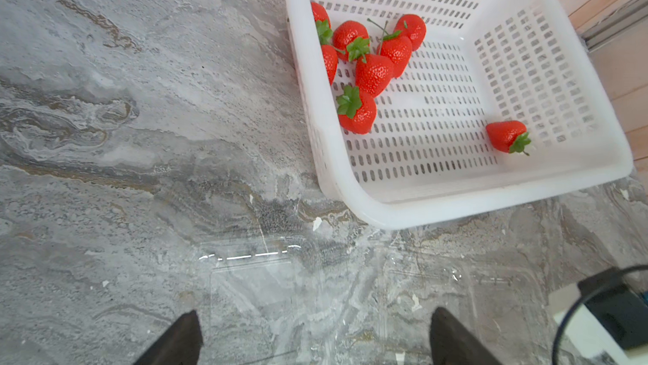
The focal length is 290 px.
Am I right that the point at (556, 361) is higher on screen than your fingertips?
No.

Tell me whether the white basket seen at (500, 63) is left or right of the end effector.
Right.

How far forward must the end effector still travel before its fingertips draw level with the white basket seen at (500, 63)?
Approximately 0.324 meters.

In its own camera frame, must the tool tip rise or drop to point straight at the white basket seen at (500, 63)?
Up.

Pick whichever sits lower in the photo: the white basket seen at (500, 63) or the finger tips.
The finger tips.

